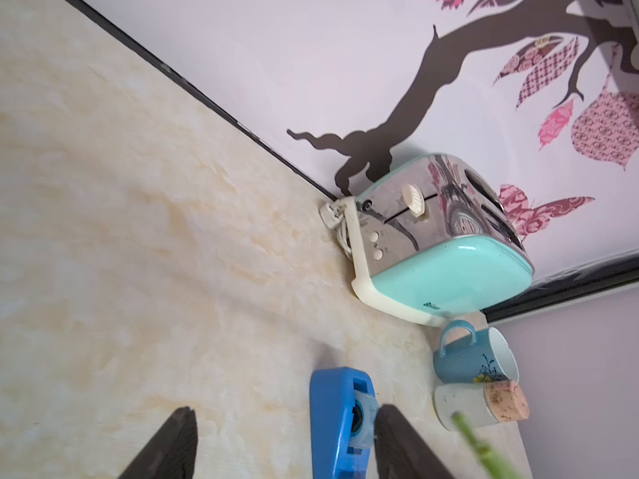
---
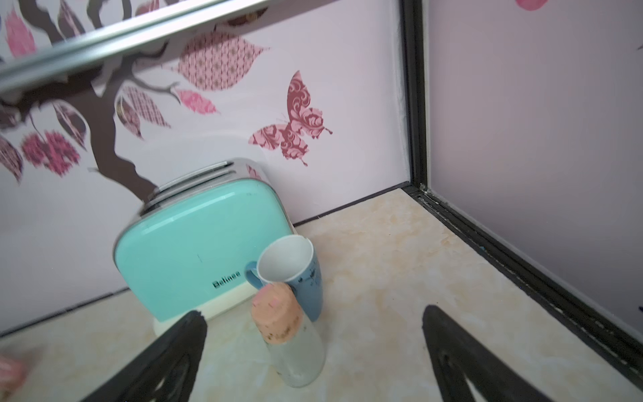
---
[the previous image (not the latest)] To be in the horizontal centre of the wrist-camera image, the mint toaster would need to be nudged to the left.
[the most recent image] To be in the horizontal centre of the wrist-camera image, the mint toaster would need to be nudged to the right.
